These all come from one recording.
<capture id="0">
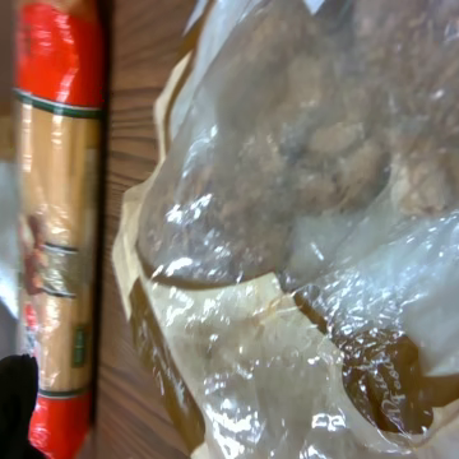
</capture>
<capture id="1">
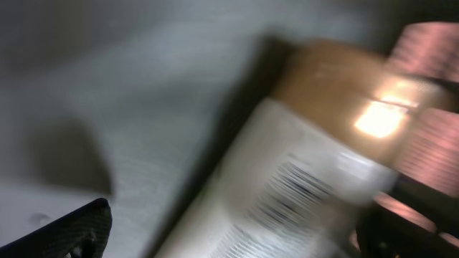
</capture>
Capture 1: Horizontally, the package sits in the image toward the right.
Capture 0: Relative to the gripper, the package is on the left.
